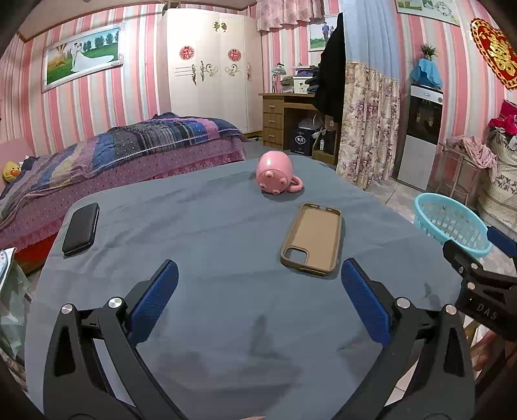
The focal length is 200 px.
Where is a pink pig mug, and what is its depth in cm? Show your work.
Pixel: (275, 177)
Opposite edges: (258, 184), (292, 166)
Apparent size = √((292 − 258)² + (184 − 166)²) = 38 px
Actual size ≈ 8.0 cm
Distance = focal length × actual size / apparent size = 200 × 8.0 / 38 = 42.1 cm
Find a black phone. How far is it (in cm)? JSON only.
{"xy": [89, 216], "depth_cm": 31.5}
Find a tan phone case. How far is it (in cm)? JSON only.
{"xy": [315, 232], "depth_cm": 30.0}
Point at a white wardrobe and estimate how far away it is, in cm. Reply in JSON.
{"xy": [209, 83], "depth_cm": 231.8}
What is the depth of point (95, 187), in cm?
83.5
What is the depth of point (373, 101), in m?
1.030
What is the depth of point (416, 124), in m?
1.328
